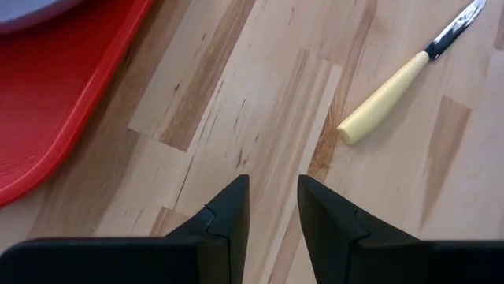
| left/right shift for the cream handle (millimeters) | right by 79 |
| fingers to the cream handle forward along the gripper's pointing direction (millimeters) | 94 |
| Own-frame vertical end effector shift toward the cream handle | up |
